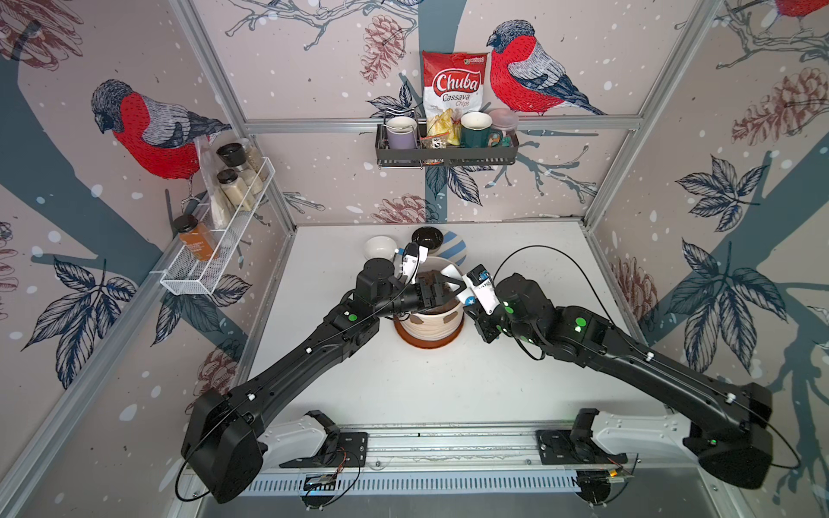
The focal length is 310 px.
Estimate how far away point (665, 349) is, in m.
0.894
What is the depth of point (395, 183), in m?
1.166
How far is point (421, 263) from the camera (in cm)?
69.4
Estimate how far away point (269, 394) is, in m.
0.436
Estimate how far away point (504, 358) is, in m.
0.898
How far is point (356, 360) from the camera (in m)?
0.894
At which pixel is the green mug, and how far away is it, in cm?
(475, 132), 83.3 cm
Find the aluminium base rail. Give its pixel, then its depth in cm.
(447, 446), 76.0 cm
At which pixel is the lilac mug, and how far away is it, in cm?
(401, 131), 81.7 cm
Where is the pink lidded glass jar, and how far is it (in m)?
(508, 126), 0.851 m
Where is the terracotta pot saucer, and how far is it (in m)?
(415, 342), 0.901 m
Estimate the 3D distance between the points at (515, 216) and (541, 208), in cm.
10.5
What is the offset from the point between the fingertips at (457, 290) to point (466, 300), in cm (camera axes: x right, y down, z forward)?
2.2, 2.3, -0.3
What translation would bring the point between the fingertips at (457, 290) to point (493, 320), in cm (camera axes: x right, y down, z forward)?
6.1, 4.6, -9.1
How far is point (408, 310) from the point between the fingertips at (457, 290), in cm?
12.5
